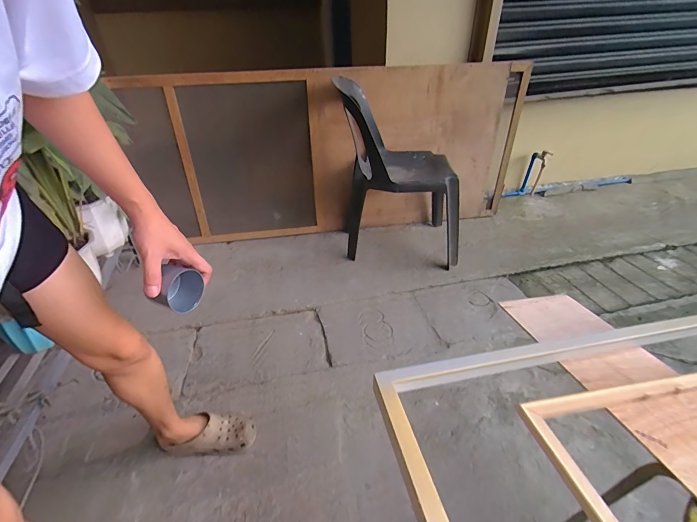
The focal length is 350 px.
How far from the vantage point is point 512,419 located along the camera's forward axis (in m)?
1.016

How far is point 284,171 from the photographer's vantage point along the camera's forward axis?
1.836 metres

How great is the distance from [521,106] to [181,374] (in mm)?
2125

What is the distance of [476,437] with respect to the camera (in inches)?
38.58

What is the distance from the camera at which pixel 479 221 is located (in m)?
1.992

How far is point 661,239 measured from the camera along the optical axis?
179.1cm

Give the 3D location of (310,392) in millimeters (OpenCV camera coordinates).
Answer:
(-118, 410, 1098)

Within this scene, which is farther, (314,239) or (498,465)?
(314,239)

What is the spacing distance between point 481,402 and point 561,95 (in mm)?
1714

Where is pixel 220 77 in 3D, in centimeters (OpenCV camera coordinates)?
(-53.8, -77.1, 148.2)

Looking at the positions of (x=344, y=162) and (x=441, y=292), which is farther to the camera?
(x=344, y=162)

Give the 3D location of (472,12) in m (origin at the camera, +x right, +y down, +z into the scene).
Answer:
(0.595, -1.198, 1.701)

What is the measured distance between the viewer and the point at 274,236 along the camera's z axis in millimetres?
1874

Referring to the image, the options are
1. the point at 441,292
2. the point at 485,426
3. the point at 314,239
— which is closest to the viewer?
the point at 485,426

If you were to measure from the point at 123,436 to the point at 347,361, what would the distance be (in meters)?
0.675

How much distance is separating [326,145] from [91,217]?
985mm

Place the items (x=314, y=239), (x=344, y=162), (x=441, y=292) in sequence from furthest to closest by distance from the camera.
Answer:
(x=314, y=239) > (x=344, y=162) > (x=441, y=292)

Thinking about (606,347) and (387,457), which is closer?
(606,347)

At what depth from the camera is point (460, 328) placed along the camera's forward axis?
1.315 metres

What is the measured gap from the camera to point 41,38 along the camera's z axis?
0.310 metres

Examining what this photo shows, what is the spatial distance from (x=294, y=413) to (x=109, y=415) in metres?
0.549

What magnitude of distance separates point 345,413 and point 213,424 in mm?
363

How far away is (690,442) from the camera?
0.502 meters
